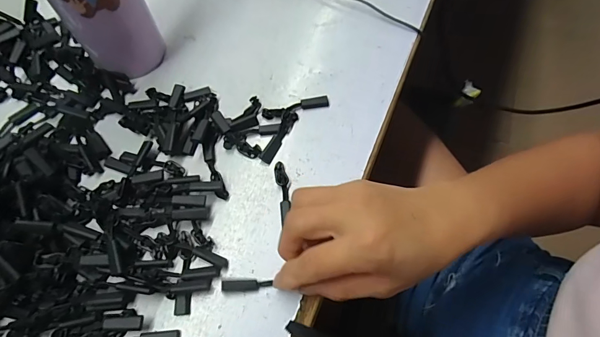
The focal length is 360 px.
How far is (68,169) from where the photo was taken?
0.289m

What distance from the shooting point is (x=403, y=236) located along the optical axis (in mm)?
200

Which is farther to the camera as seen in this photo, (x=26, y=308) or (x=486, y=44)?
(x=486, y=44)

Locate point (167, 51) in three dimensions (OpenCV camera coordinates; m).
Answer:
(-0.124, -0.109, 0.350)

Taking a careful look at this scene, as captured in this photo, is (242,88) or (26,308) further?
(242,88)

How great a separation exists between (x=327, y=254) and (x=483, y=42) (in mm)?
2015

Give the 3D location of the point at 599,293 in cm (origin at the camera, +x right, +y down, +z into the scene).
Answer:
(16.7, 7.0, 19.4)

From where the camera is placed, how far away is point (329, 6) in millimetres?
376

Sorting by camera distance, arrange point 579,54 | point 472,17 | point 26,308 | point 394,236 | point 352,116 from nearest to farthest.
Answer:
point 394,236 → point 26,308 → point 352,116 → point 579,54 → point 472,17

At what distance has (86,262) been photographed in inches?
9.66

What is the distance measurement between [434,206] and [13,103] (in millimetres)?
357

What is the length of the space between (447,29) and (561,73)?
0.564m

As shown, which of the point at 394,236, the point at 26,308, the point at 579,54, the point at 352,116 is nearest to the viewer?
the point at 394,236

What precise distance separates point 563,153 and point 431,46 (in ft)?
5.901

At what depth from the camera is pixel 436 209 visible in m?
0.219

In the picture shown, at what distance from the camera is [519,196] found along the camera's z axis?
24.6cm

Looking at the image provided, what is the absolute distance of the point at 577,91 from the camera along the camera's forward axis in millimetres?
1485

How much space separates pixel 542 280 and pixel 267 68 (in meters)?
0.312

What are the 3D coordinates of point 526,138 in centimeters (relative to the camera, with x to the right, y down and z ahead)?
(77.0, -10.2, 121.5)

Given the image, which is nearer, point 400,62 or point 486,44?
point 400,62

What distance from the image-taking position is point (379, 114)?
31.3 centimetres

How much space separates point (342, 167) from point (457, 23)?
186.7 centimetres

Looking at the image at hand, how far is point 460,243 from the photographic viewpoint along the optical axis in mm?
219
